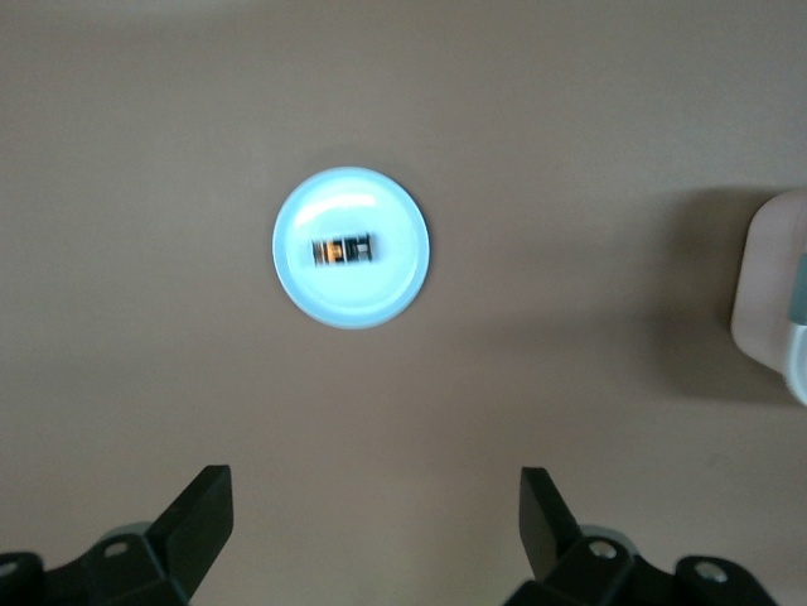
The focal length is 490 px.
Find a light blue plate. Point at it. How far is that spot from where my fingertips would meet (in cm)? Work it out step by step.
Where the fingertips would meet: at (376, 493), depth ≈ 16.4 cm
Light blue plate: at (341, 202), depth ≈ 57.6 cm
Forward = object depth − fingertip depth = 57.6 − 16.4 = 41.2 cm
Right of the fingertips ≈ -6.8 cm
Down from the fingertips ≈ -18.7 cm
Distance = √(forward² + right² + down²) = √(41.2² + (-6.8)² + (-18.7)²) = 45.8 cm
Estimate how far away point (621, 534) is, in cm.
64.4
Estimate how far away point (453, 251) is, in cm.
58.8
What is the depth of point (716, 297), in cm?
58.2
